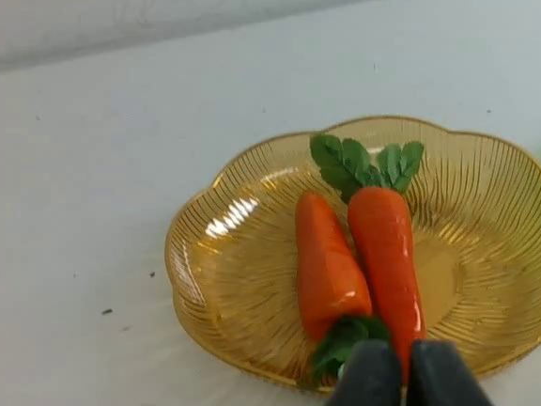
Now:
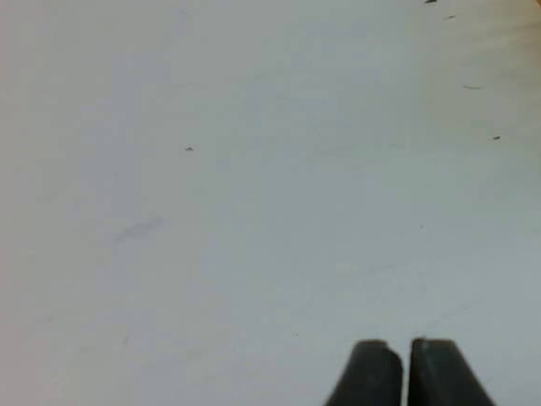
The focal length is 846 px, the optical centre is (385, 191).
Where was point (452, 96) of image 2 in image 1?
out of view
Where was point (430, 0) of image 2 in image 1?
[106, 310]
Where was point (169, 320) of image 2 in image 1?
out of view
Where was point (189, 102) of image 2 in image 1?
out of view
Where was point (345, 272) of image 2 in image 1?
out of view
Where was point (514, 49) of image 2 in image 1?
[179, 359]
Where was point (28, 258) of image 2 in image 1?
out of view
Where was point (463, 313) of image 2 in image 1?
out of view
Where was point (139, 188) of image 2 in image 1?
out of view
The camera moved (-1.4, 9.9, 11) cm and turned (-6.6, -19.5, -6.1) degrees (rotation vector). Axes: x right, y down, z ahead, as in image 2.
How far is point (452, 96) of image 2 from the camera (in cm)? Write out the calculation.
In image 1: out of view, so can't triangulate
Estimated depth ≈ 37.1 cm
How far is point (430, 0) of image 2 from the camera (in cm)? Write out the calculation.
In image 1: (106, 310)
Lens distortion: small
Without the rotation = (106, 310) rotated by (6.6, 19.5, 6.1) degrees = (399, 194)
Disparity in y = 194 − 0 = 194 px
Pixels from centre = 194 − 191 = 3 px
Depth = (focal length × move down − pixels from centre × move ahead) / disparity = (846 × 9.9 − 3 × 11) / 194 = (8375.4 − 33) / 194 = 8342.4 / 194 = 43.0 cm
